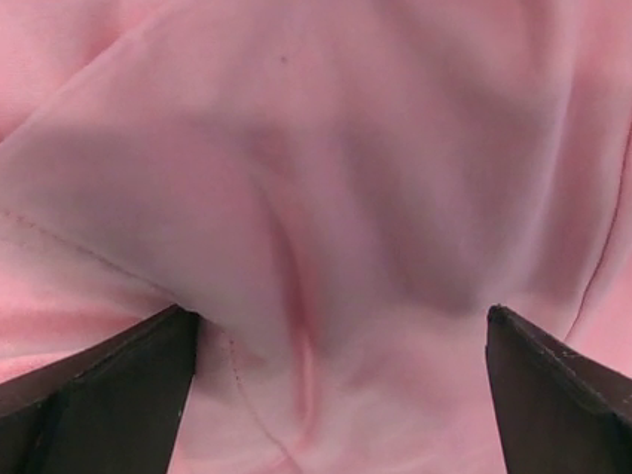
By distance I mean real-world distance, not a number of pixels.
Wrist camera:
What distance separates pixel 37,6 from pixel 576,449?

about 12.1 centimetres

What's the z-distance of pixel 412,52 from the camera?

about 13.2 centimetres

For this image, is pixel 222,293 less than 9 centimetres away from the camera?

no

